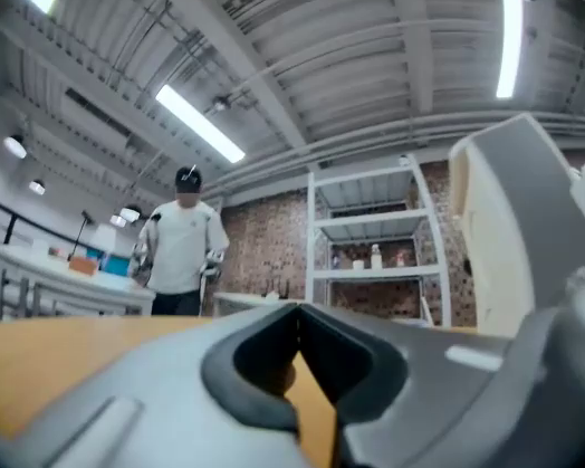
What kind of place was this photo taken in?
An indoor workshop or lab
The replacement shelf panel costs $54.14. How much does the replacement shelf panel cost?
The replacement shelf panel costs $54.14.
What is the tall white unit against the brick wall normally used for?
It is normally used for storing things on its shelves.
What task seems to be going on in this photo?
It isn't clear, but the gripper seems to be held over a surface with nothing plainly in its grasp.
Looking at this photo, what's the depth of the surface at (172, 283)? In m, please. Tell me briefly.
About 0.927 m from the camera.
